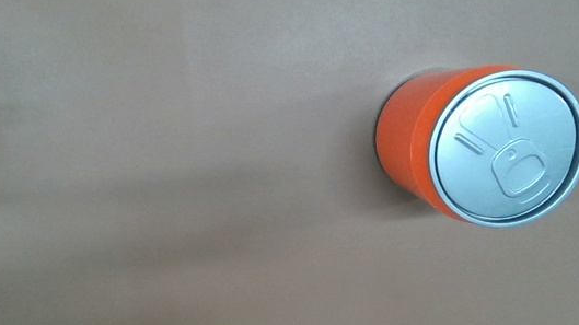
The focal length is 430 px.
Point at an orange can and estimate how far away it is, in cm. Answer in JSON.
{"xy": [487, 141], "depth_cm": 43.1}
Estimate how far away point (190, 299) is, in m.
0.70
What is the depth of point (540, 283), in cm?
68.9
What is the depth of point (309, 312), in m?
0.70
